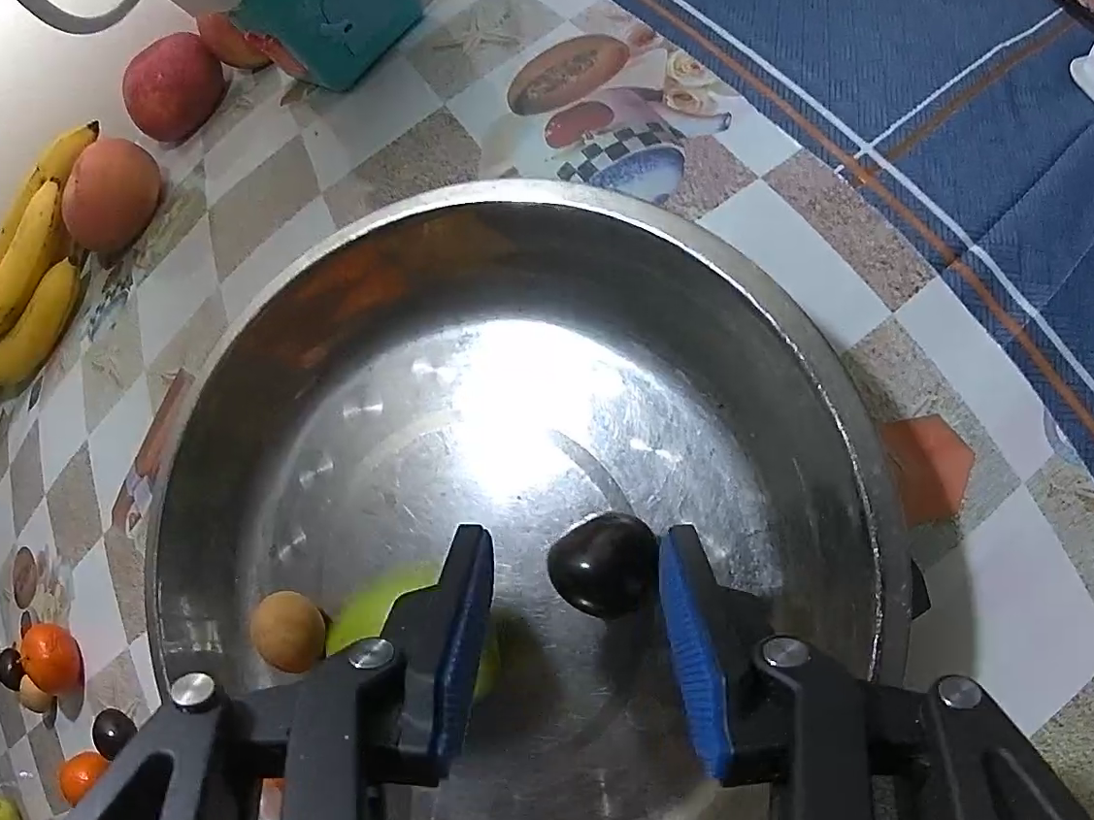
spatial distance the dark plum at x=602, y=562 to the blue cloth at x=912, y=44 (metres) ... 0.220
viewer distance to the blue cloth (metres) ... 0.176
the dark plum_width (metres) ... 0.027
